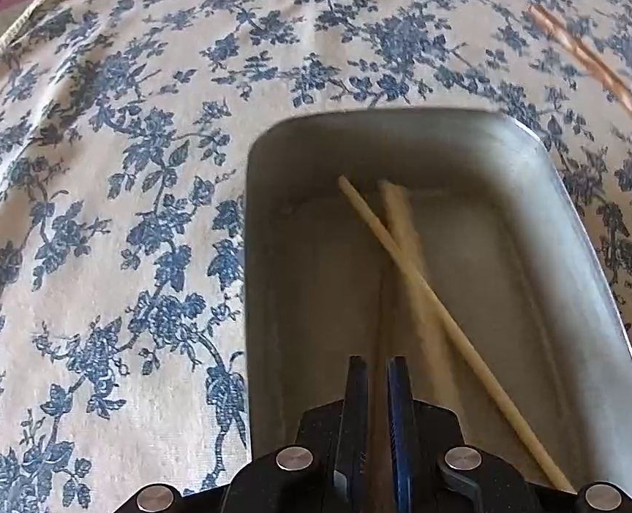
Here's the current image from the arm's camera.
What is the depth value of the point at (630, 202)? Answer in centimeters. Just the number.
21.5
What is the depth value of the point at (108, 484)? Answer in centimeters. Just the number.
15.2
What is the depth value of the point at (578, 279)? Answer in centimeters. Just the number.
14.6
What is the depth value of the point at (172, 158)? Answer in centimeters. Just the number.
24.5
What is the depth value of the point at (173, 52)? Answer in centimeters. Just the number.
31.3
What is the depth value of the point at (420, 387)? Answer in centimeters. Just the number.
16.8
